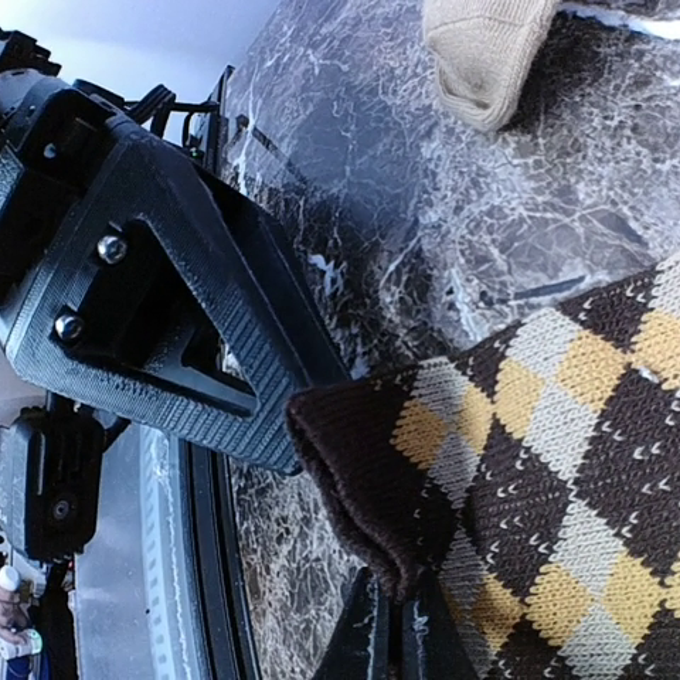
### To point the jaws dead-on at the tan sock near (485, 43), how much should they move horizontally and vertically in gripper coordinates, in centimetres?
1.9 centimetres right, 10.6 centimetres up

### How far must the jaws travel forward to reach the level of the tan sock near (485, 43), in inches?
Approx. 1.8 inches

